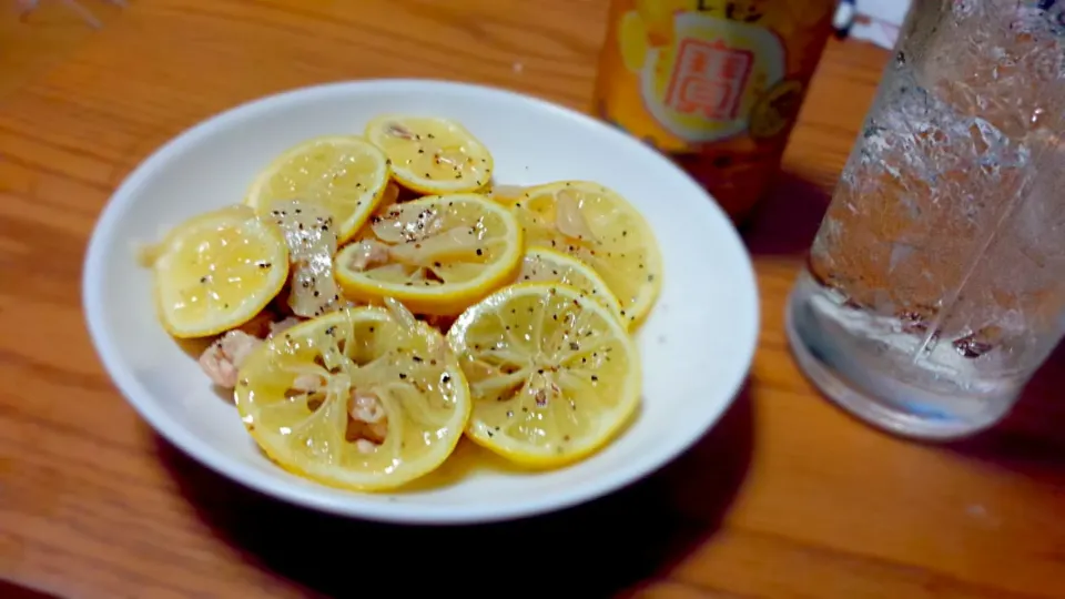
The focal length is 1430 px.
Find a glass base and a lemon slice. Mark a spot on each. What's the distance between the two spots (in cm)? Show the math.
Glass base: at (883, 378), depth ≈ 40.3 cm
Lemon slice: at (354, 398), depth ≈ 36.7 cm
Offset in the image plane ≈ 14.4 cm
Depth offset = 40.3 − 36.7 = 3.6 cm
Straight-line distance = √(offset in the image plane² + depth offset²) = √(14.4² + 3.6²) = 14.8 cm
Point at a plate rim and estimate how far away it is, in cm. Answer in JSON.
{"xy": [353, 505], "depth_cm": 32.9}
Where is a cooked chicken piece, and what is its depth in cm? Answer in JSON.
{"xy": [227, 357], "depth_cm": 37.2}
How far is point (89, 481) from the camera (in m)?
0.367
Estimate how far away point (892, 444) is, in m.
0.403
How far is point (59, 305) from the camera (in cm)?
40.9
